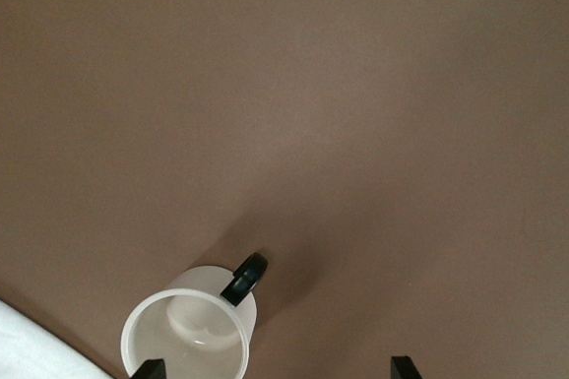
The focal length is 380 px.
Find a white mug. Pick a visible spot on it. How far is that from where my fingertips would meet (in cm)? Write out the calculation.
Where the fingertips would meet: at (279, 363), depth ~ 16.4 cm
White mug: at (196, 324), depth ~ 37.0 cm
Forward = object depth - fingertip depth = 37.0 - 16.4 = 20.6 cm
Right of the fingertips ~ -9.4 cm
Down from the fingertips ~ 3.7 cm
Distance = sqrt(forward**2 + right**2 + down**2) = sqrt(20.6**2 + (-9.4)**2 + 3.7**2) = 22.9 cm
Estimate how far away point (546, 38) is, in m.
0.329
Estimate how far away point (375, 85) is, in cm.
33.4
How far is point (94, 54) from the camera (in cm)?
32.9
